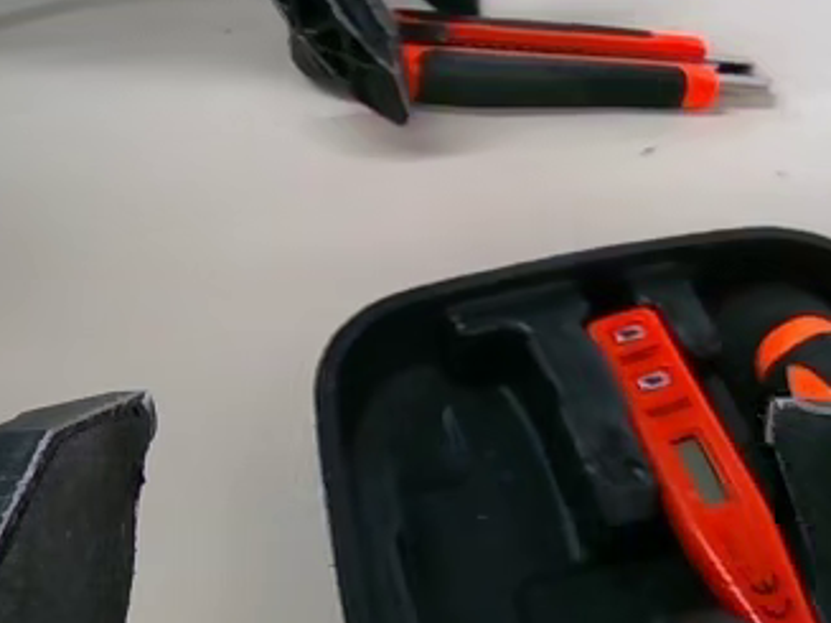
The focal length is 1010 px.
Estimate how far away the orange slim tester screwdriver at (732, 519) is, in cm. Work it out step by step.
Real span ≈ 1.9 cm
Edges: (681, 545), (765, 503)
Span in the image = √((765 - 681)² + (545 - 503)²) = 94 px
Distance = focal length × real span / span in the image = 1010 × 1.9 / 94 = 20.4 cm
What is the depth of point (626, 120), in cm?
31.2
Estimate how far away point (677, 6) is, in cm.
34.2
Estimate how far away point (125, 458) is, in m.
0.094
